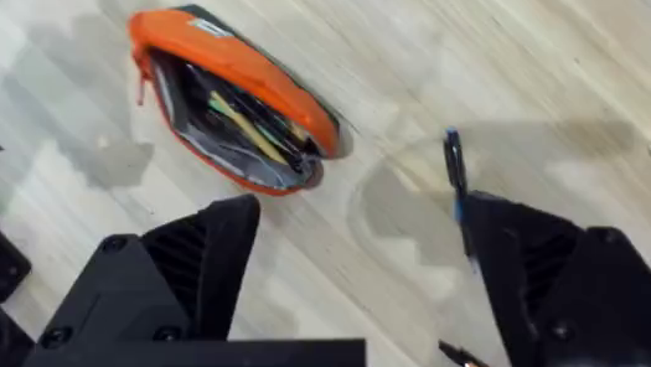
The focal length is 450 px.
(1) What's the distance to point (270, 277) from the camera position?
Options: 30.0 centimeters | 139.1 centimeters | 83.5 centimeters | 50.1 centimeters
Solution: 50.1 centimeters
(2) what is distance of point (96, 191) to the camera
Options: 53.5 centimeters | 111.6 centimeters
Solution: 53.5 centimeters
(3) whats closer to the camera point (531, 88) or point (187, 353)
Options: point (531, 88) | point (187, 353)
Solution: point (187, 353)
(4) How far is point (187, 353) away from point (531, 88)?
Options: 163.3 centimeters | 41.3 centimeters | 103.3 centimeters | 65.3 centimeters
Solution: 41.3 centimeters
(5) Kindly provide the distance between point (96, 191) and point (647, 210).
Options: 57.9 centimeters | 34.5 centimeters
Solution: 57.9 centimeters
